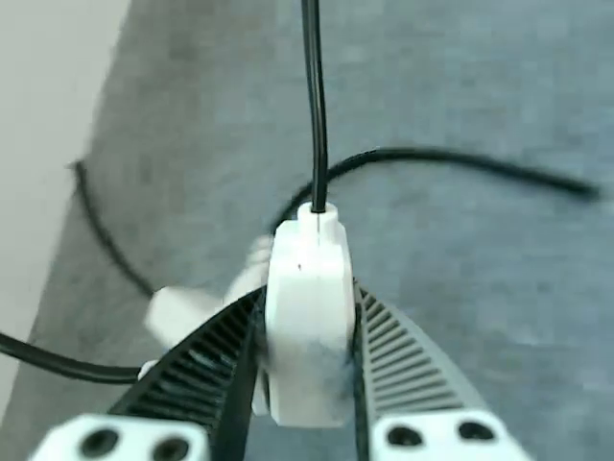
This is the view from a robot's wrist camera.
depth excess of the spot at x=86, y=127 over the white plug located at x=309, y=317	0.146 m
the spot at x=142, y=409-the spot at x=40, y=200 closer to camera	the spot at x=142, y=409
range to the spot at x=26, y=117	0.227 m
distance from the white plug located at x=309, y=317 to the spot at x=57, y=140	0.209 m
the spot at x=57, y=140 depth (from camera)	0.245 m
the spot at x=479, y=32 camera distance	0.148 m
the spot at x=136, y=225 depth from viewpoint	0.242 m
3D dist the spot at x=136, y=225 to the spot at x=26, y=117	0.078 m
